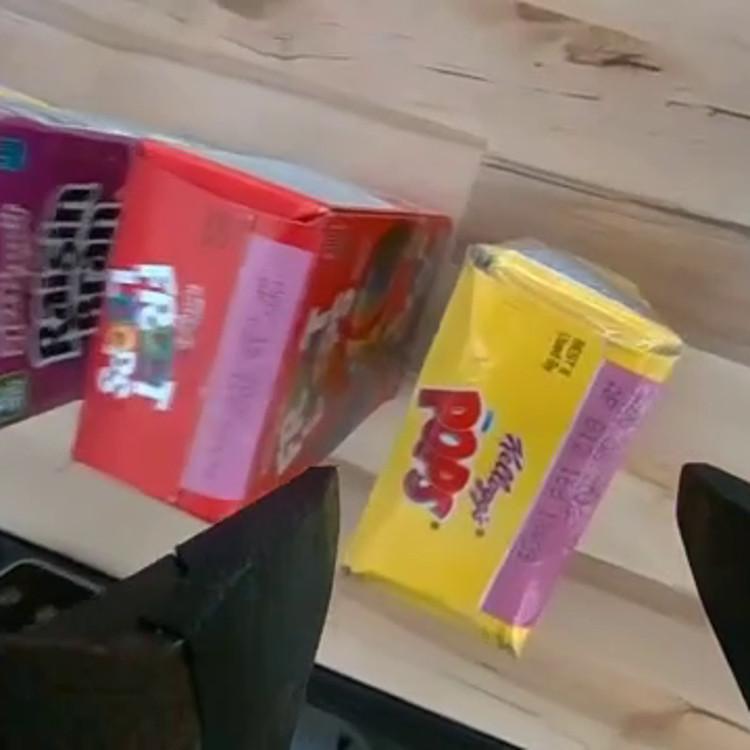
Question: Does the small yellow cardboard cereal box @ [553, 355] sit within 3.6 centimetres of the gripper's aim axis?
Answer: yes

Question: Up or down: which image direction moves the gripper toward the red box @ [269, 269]?
Answer: up

Question: Quick one: left or right to line the gripper up with the red box @ [269, 269]?
Answer: left

Question: Suppose the gripper extends 0.8 centimetres forward. Do the fingertips end up short of the point level with the small yellow cardboard cereal box @ [553, 355]?
Answer: yes

